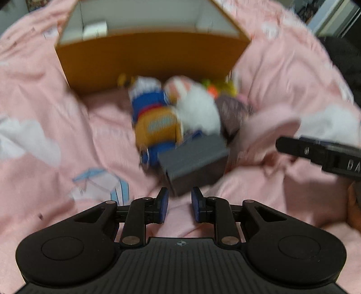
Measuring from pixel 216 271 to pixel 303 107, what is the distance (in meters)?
0.301

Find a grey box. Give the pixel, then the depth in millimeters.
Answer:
(194, 163), 166 millimeters

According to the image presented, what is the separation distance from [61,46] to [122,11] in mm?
235

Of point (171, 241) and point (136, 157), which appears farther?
point (136, 157)

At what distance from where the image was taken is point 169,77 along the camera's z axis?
264 mm

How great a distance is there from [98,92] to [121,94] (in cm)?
4.0

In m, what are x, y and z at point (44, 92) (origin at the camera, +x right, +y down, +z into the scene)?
(-0.212, -0.091, 0.184)

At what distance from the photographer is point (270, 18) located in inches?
21.43

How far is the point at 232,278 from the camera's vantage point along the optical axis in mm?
39

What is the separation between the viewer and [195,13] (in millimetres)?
327

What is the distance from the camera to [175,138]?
195mm

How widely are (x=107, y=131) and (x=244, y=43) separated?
25.3cm

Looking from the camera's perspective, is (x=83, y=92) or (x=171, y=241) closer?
(x=171, y=241)

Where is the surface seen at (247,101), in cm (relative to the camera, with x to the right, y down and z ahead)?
(13.1, -9.9, 30.7)

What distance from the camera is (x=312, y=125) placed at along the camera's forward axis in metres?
0.215

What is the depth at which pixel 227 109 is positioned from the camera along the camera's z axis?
20.2 cm

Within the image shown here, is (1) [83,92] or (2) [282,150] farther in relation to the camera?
(1) [83,92]

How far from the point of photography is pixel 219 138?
7.17 inches
